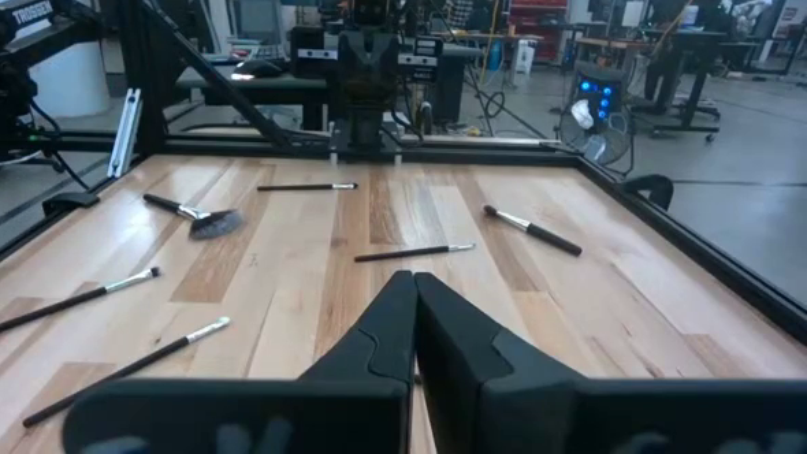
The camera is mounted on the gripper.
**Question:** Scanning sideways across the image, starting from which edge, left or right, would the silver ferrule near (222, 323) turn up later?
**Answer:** right

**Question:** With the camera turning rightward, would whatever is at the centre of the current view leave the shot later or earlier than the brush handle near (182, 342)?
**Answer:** later

